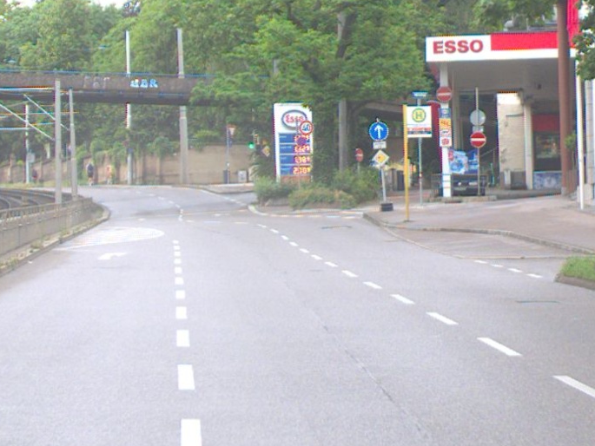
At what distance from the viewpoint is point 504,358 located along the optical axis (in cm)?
2661

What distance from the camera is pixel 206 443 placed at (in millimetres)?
17623

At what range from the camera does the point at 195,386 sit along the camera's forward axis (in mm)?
22697

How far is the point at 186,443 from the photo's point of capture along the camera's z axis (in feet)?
57.8

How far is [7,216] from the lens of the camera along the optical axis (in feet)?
178
